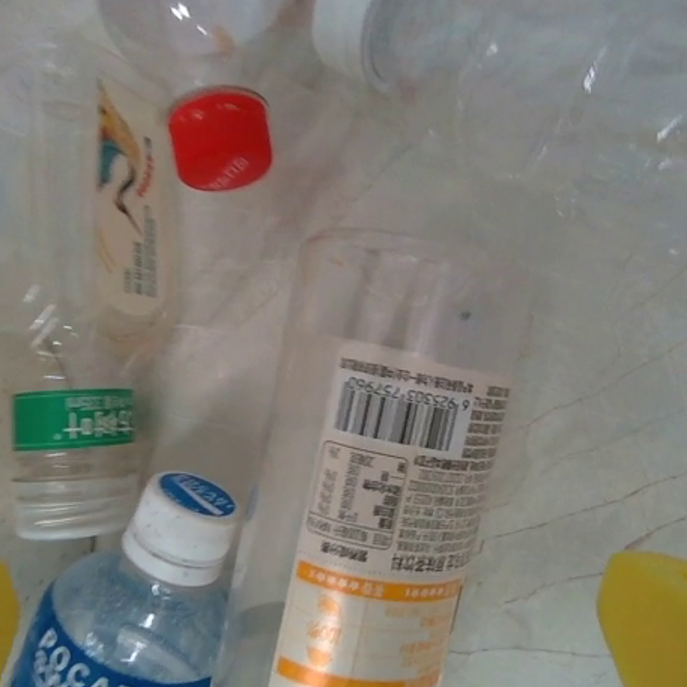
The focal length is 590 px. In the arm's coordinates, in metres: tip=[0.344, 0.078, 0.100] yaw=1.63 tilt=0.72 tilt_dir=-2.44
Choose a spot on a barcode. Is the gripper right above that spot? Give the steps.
Barcode: at (405, 418)
Where the gripper would land: (379, 545)
Offset right in the picture: about 0.007 m
Offset up in the picture: about 0.026 m
Picture right, in the arm's axes = (cos(yaw), sin(yaw)) = (cos(1.63), sin(1.63)) = (-0.059, 0.998)
Picture up, in the arm's axes = (-sin(yaw), cos(yaw)) = (-0.998, -0.059)
Move = offset right * picture right + offset up * picture up = 0.007 * (-0.059, 0.998) + 0.026 * (-0.998, -0.059) = (-0.026, 0.005) m
Target = tip + move = (0.344, 0.078) + (-0.026, 0.005) = (0.318, 0.083) m
Distance to move = sqrt((-0.026)^2 + 0.005^2) = 0.026 m
Lined up (within 0.02 m)? 0.026 >= 0.02, so no
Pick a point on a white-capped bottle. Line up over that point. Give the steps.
White-capped bottle: at (107, 662)
Where the gripper would land: (379, 545)
Offset right in the picture: about -0.075 m
Offset up in the picture: about -0.037 m
Picture right, in the arm's axes = (cos(yaw), sin(yaw)) = (cos(1.63), sin(1.63)) = (-0.059, 0.998)
Picture up, in the arm's axes = (-sin(yaw), cos(yaw)) = (-0.998, -0.059)
Move = offset right * picture right + offset up * picture up = -0.075 * (-0.059, 0.998) + (-0.037) * (-0.998, -0.059) = (0.041, -0.073) m
Target = tip + move = (0.344, 0.078) + (0.041, -0.073) = (0.385, 0.005) m
Distance to move = sqrt(0.041^2 + (-0.073)^2) = 0.084 m
Lined up before moving (within 0.02 m)? 0.084 >= 0.02, so no
